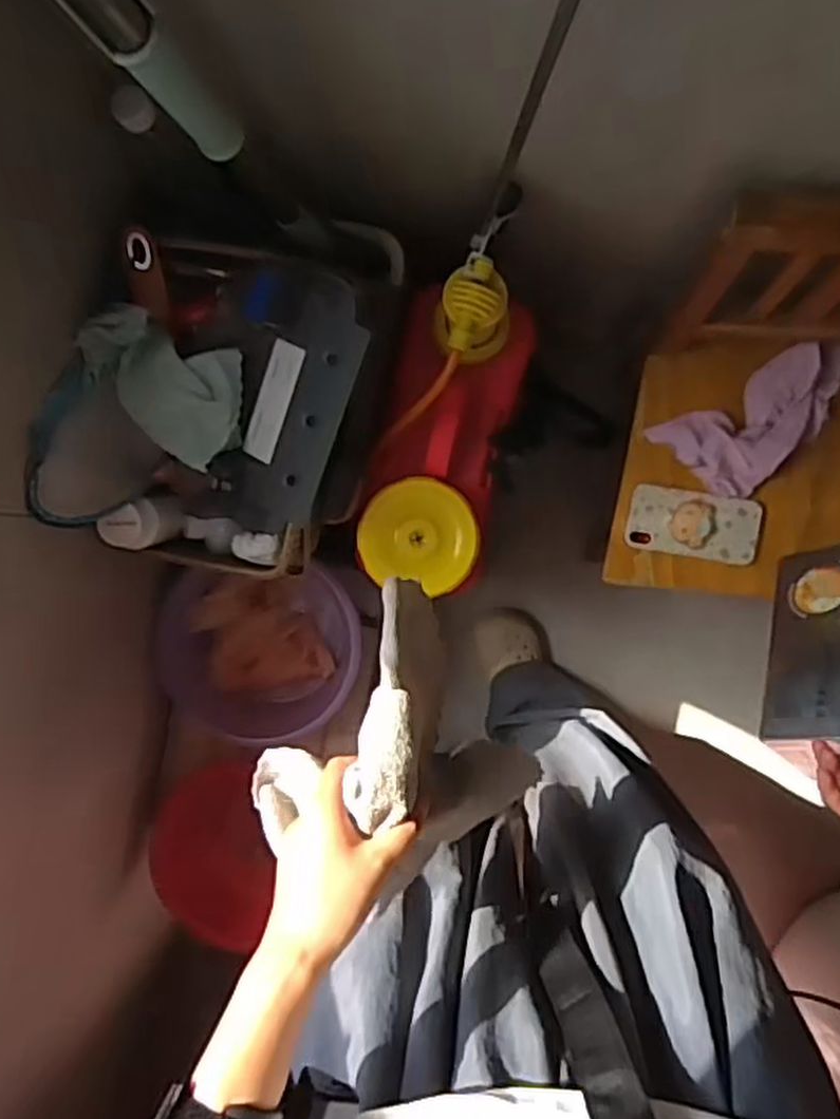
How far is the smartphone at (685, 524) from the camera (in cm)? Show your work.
Edge pixels: (627, 515), (761, 536)
Actual span across the view ≈ 15.9 cm
Apparent span = √((761 − 627)² + (536 − 515)²) = 136 px
Focal length ≈ 810 px
Depth = focal length × actual span / apparent span = 810 × 15.9 / 136 = 94.7 cm
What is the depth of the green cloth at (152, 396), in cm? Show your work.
Edge pixels: (104, 311), (239, 445)
Actual span across the view ≈ 17.4 cm
Apparent span = √((239 − 104)² + (445 − 311)²) = 190 px
Depth = focal length × actual span / apparent span = 810 × 17.4 / 190 = 74.2 cm
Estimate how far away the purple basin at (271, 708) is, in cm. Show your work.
Edge pixels: (155, 657), (362, 657)
Actual span across the view ≈ 26.6 cm
Apparent span = 362 − 155 = 207 px
Depth = focal length × actual span / apparent span = 810 × 26.6 / 207 = 104.1 cm
